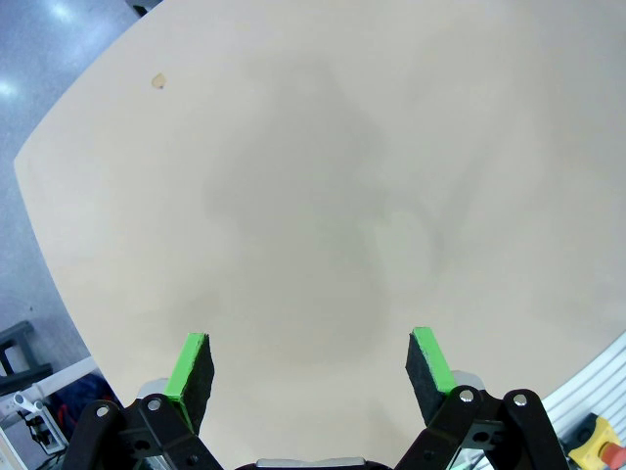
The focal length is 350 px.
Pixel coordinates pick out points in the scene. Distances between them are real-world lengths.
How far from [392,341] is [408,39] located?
0.28 metres

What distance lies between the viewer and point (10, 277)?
4.604 ft

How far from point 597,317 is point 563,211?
4.70 inches

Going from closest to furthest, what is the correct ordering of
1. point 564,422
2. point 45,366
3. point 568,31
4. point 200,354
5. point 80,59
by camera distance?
1. point 200,354
2. point 568,31
3. point 564,422
4. point 80,59
5. point 45,366

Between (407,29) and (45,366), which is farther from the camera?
(45,366)

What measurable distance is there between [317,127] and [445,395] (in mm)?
257

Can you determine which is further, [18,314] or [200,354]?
[18,314]

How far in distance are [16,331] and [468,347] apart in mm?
2056

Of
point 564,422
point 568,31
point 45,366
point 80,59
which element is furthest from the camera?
point 45,366

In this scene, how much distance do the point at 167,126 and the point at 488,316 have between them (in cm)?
35.9

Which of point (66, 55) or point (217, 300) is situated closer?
point (217, 300)

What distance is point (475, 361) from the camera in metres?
0.30

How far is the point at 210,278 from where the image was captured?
1.071 ft

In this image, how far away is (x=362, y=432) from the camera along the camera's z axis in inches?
12.39

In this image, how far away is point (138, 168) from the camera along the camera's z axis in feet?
1.09

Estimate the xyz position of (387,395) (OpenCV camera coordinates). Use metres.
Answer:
(0.072, 0.145, 0.309)

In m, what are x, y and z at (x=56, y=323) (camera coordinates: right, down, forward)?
(-1.226, 0.395, 1.365)

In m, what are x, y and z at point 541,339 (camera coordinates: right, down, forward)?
(0.223, 0.095, 0.285)

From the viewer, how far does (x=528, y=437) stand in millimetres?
72

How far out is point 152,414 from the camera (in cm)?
8.7

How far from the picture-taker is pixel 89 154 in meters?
0.34

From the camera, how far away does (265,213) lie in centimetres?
31.6

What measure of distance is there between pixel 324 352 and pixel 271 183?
160 millimetres
